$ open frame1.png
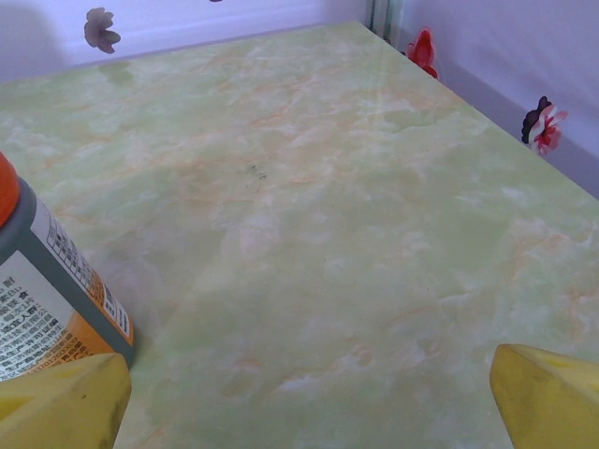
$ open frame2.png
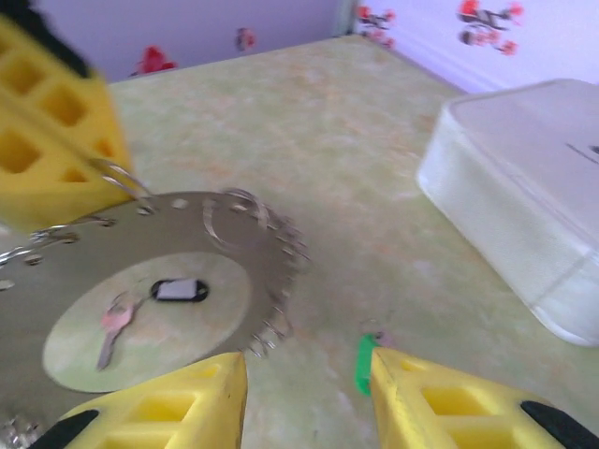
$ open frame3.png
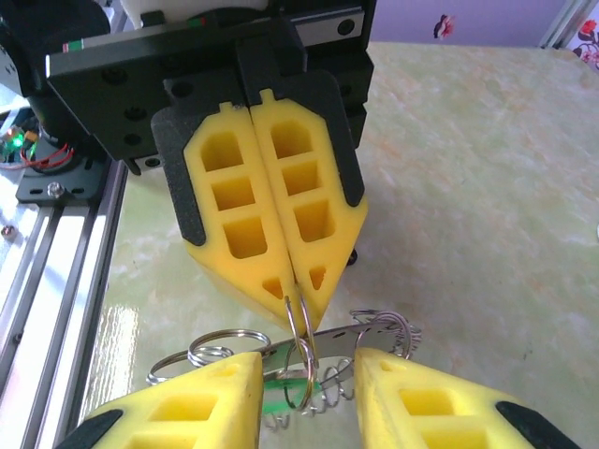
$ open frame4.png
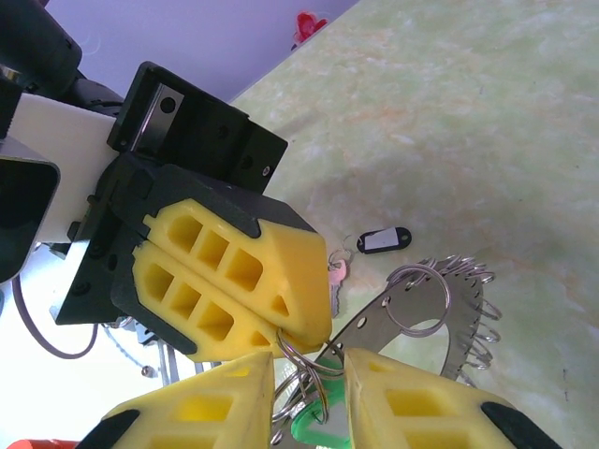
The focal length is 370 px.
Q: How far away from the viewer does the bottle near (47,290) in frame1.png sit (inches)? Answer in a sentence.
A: The bottle near (47,290) in frame1.png appears at a camera distance of 4.3 in.
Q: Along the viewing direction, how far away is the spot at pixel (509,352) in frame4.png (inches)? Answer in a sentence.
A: Looking through the camera, the spot at pixel (509,352) in frame4.png is about 9.4 in away.
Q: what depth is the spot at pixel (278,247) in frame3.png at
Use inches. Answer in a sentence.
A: The photo places the spot at pixel (278,247) in frame3.png at a depth of 3.8 in.
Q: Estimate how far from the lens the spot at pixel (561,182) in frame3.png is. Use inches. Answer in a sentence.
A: The estimated depth of the spot at pixel (561,182) in frame3.png from the camera is 16.7 in.
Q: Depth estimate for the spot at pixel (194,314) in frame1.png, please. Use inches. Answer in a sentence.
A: Measured from the camera, the spot at pixel (194,314) in frame1.png is 6.9 in away.
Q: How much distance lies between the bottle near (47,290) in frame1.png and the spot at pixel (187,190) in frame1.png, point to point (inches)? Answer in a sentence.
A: The vector from the bottle near (47,290) in frame1.png to the spot at pixel (187,190) in frame1.png has a length of 5.2 in.
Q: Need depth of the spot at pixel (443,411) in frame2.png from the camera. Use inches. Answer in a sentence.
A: The spot at pixel (443,411) in frame2.png is at a depth of 2.9 in.
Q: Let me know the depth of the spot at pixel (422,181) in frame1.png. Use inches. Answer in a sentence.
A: The distance between the lens and the spot at pixel (422,181) in frame1.png is 9.2 in.
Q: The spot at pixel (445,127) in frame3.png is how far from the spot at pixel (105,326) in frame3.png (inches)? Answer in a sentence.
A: The spot at pixel (445,127) in frame3.png lies at a distance from the spot at pixel (105,326) in frame3.png of about 17.0 in.
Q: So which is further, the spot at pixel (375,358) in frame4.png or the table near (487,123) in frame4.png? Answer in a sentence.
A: As for the spot at pixel (375,358) in frame4.png and the table near (487,123) in frame4.png, the farther away is the table near (487,123) in frame4.png.
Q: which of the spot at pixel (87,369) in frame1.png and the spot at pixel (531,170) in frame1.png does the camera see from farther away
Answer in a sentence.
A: From the camera's viewpoint, the farther of the spot at pixel (87,369) in frame1.png and the spot at pixel (531,170) in frame1.png is the spot at pixel (531,170) in frame1.png.
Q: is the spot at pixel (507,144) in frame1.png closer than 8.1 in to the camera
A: No
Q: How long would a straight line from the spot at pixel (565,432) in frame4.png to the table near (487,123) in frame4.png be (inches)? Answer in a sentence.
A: The 3D distance between the spot at pixel (565,432) in frame4.png and the table near (487,123) in frame4.png comes to 9.9 in.
